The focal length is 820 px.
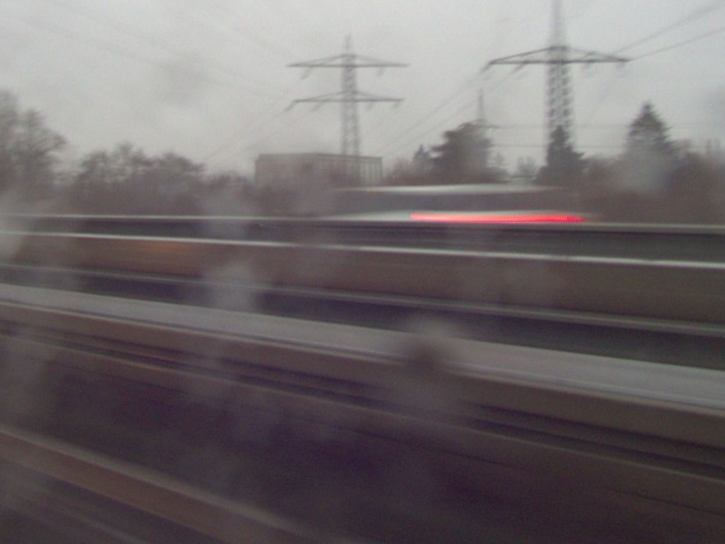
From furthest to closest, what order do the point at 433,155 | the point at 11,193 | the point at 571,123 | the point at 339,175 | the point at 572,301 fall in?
the point at 11,193, the point at 339,175, the point at 433,155, the point at 571,123, the point at 572,301

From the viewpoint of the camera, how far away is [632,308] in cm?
290

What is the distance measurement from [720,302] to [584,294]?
0.43 meters

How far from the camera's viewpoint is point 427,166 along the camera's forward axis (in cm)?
499

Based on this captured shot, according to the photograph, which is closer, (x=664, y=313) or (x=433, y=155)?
(x=664, y=313)

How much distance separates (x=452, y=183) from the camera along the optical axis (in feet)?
16.0

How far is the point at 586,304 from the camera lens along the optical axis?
306cm

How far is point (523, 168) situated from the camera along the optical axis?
425cm

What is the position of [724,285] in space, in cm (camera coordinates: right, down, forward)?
(113, 3, 273)

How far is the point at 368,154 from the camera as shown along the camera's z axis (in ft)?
15.4

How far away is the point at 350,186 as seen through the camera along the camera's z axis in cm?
511

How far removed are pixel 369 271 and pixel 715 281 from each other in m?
1.34

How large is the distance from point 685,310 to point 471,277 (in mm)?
772

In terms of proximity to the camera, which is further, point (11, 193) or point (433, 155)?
point (11, 193)

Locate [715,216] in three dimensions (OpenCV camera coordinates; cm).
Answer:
(163, -26, 399)

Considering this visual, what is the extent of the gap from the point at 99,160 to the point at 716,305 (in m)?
62.1

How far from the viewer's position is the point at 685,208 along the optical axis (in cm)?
398

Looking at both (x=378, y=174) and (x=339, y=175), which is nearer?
(x=378, y=174)

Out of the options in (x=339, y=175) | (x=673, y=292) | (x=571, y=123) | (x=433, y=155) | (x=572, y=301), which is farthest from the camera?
(x=339, y=175)

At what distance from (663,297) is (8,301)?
921 centimetres

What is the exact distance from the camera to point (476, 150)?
448 centimetres

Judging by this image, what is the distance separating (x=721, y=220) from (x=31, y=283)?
5.82 meters

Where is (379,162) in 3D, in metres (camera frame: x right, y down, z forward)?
(0.10, -0.63, 4.85)
